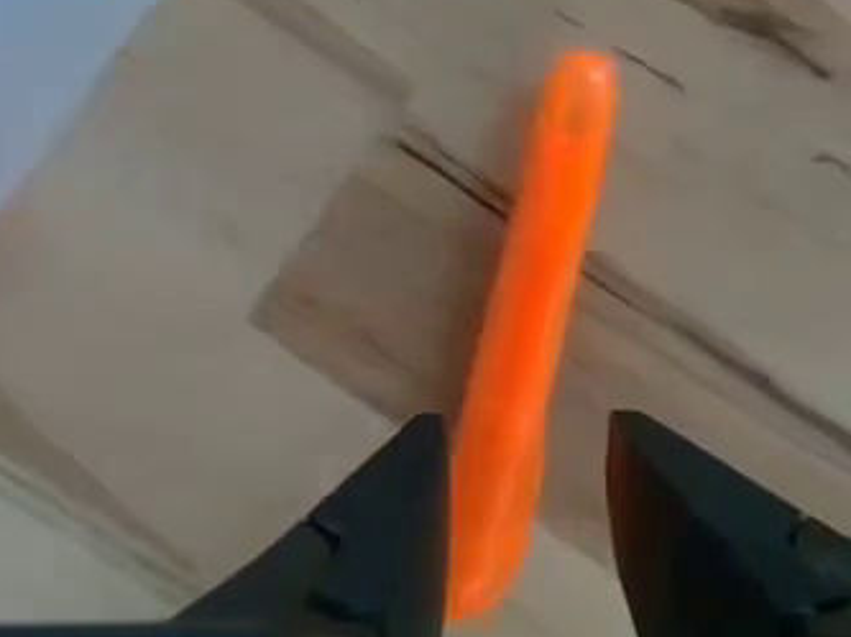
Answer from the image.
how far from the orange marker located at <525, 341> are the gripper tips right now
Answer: 17mm.
